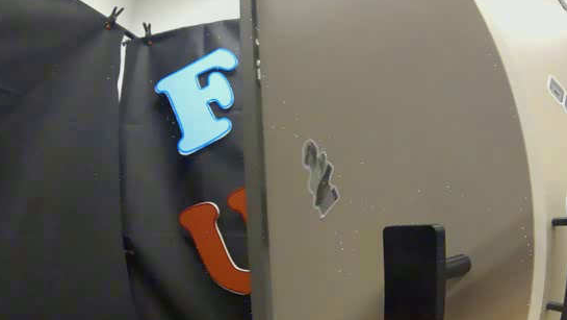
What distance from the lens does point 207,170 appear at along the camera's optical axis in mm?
994

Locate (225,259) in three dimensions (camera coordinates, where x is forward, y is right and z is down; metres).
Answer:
(0.930, -0.171, 0.330)

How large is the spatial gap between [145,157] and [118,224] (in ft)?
0.862

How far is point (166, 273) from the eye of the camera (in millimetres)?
944

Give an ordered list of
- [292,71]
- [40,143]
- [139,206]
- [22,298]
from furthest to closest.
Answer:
1. [139,206]
2. [40,143]
3. [22,298]
4. [292,71]

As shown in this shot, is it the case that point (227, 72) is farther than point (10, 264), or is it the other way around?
point (227, 72)

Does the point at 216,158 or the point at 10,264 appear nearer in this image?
the point at 10,264

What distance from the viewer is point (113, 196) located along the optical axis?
3.063ft

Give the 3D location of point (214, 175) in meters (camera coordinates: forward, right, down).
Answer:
(0.986, -0.207, 0.052)

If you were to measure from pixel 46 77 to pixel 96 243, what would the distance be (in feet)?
1.840

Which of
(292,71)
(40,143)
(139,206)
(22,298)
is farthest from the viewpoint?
(139,206)

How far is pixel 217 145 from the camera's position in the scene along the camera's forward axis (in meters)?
1.009

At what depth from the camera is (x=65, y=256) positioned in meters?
0.699

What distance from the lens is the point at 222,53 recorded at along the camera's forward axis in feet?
3.548

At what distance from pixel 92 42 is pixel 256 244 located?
3.297 ft

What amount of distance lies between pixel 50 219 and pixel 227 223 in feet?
1.660

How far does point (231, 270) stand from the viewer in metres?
0.923

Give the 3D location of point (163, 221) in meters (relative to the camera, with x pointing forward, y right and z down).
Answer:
(0.978, -0.375, 0.215)

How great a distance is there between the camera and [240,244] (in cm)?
93.4

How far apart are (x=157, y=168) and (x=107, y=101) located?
0.312 meters

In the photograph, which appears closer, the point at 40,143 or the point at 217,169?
the point at 40,143

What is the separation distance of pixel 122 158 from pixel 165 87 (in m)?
0.315

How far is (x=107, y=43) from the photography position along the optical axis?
992mm
